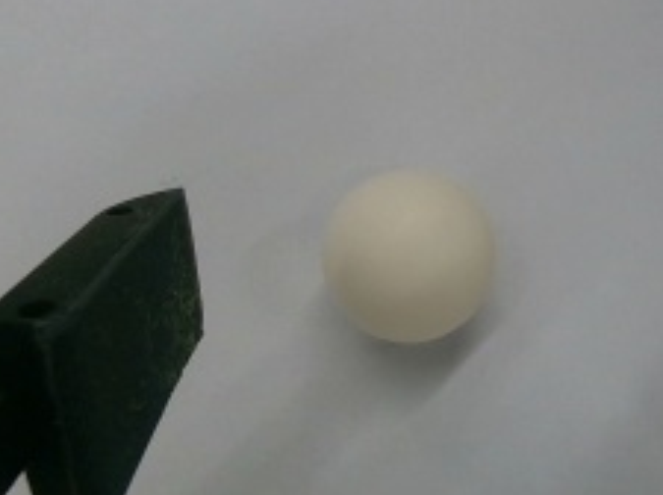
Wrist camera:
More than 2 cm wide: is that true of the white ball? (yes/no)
yes
